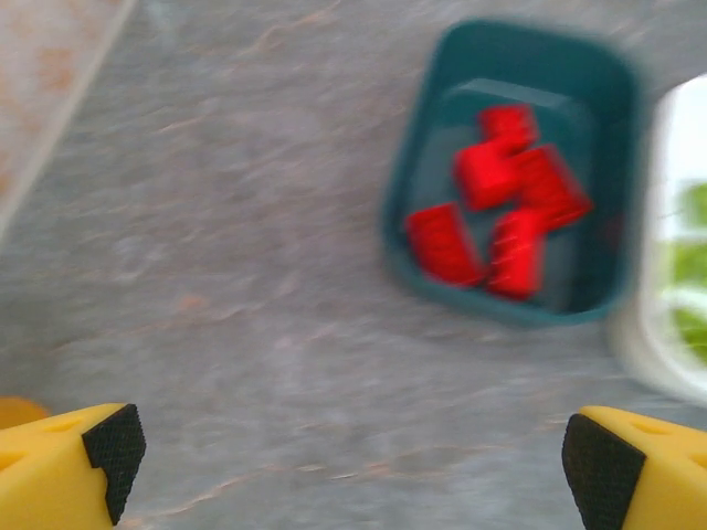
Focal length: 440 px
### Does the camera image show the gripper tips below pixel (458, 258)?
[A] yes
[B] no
[A]

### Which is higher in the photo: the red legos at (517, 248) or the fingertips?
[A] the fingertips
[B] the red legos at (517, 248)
[B]

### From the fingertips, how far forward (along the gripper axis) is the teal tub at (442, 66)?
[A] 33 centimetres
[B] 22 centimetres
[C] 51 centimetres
[A]

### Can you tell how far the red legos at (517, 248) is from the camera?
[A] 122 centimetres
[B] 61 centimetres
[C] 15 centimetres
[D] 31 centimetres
[D]

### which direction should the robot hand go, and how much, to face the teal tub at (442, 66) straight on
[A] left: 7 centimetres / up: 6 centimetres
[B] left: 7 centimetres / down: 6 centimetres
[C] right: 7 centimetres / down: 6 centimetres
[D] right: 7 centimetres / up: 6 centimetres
[D]

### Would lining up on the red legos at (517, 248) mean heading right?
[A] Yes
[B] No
[A]

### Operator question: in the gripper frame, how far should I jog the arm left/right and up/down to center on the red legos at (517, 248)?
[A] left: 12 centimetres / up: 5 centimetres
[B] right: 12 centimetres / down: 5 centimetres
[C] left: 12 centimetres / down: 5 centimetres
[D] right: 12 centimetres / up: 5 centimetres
[B]

